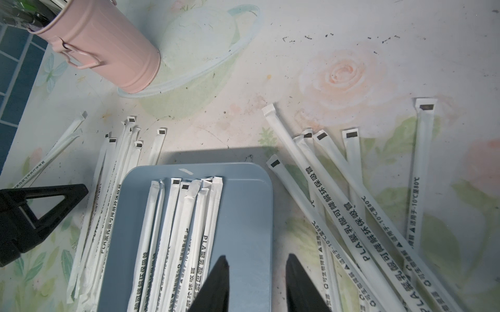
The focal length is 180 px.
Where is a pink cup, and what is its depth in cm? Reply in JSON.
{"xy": [91, 33], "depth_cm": 21.9}
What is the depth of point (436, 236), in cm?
15.1
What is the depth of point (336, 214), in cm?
16.8
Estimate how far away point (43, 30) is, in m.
0.199
